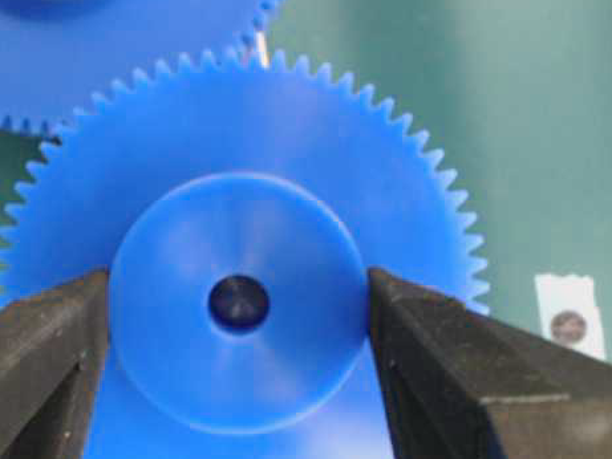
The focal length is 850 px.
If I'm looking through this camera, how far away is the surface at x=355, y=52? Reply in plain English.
Seen from the camera, the surface at x=355, y=52 lies at a depth of 24.0 centimetres.
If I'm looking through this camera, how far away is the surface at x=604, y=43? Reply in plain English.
Seen from the camera, the surface at x=604, y=43 lies at a depth of 23.2 centimetres.
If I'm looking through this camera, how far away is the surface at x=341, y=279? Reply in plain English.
Seen from the camera, the surface at x=341, y=279 lies at a depth of 15.9 centimetres.
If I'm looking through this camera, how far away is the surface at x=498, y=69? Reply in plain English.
Seen from the camera, the surface at x=498, y=69 lies at a depth of 23.7 centimetres.
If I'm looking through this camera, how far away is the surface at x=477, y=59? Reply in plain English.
Seen from the camera, the surface at x=477, y=59 lies at a depth of 23.8 centimetres.
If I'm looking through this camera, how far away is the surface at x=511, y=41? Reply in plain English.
Seen from the camera, the surface at x=511, y=41 lies at a depth of 23.6 centimetres.
